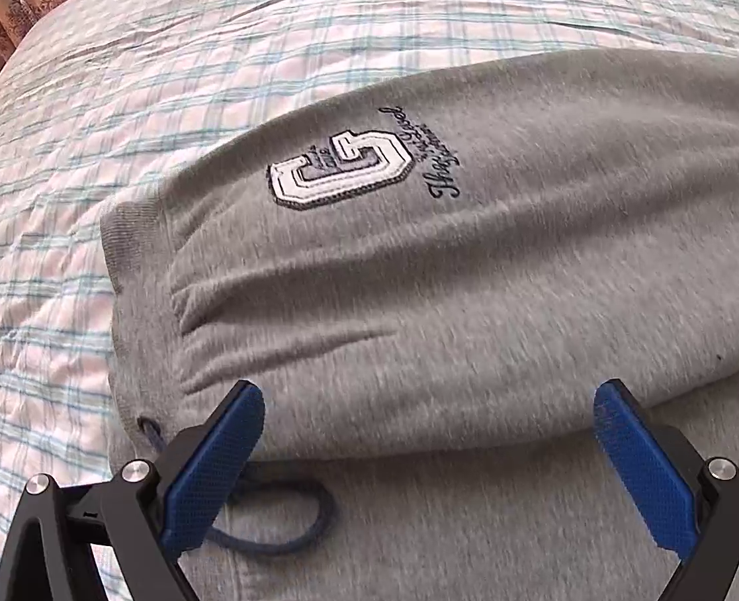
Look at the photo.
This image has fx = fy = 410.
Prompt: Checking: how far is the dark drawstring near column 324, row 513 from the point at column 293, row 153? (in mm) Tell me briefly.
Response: Roughly 166 millimetres in a straight line.

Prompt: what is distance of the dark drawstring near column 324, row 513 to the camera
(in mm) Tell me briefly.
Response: The depth is 148 millimetres.

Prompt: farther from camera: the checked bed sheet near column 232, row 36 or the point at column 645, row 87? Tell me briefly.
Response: The checked bed sheet near column 232, row 36, by depth.

